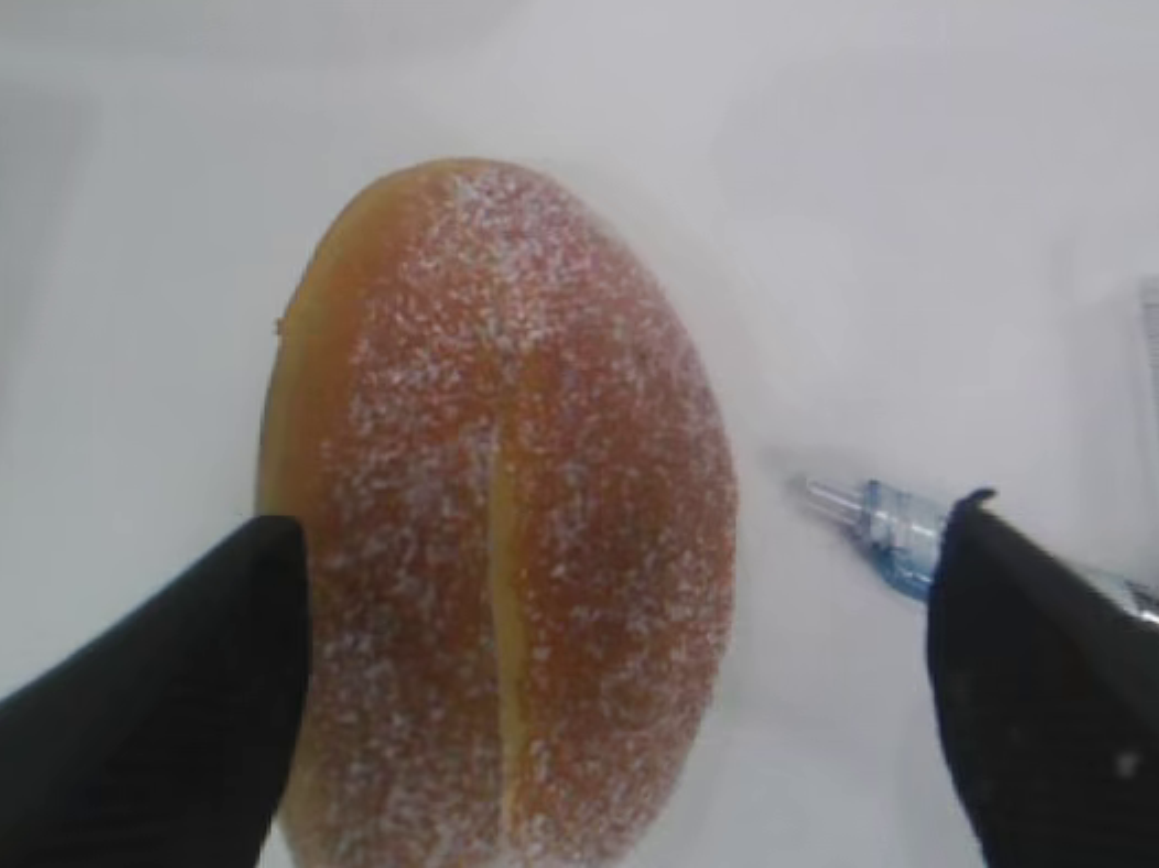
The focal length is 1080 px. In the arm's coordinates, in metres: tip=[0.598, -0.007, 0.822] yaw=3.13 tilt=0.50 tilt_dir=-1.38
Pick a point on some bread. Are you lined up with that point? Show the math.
Bread: pixel (510, 518)
Where the gripper would land: (626, 573)
Error right in the picture ≈ -0.013 m
Error up in the picture ≈ 0.007 m
Picture right, in the arm's axes = (cos(yaw), sin(yaw)) = (cos(3.13), sin(3.13)) = (-1.000, 0.012)
Picture up, in the arm's axes = (-sin(yaw), cos(yaw)) = (-0.012, -1.000)
Move = error right × picture right + error up × picture up = -0.013 × (-1.000, 0.012) + 0.007 × (-0.012, -1.000) = (0.013, -0.007) m
New position = tip + move = (0.598, -0.007) + (0.013, -0.007) = (0.611, -0.014) m
Length of the move = √(0.013² + (-0.007)²) = 0.015 m
Lined up (within 0.02 m)? 0.015 < 0.02, so yes
